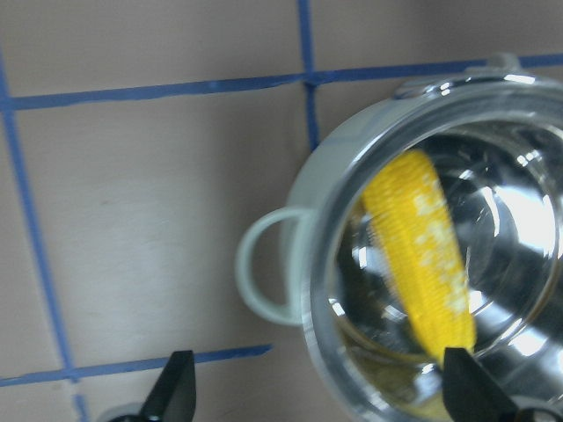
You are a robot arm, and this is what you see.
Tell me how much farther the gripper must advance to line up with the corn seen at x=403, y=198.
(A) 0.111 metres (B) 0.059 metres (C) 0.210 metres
A
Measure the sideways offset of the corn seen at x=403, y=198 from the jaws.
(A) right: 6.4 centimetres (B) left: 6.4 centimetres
A
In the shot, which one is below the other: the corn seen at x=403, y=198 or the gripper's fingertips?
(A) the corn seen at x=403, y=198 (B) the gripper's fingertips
B
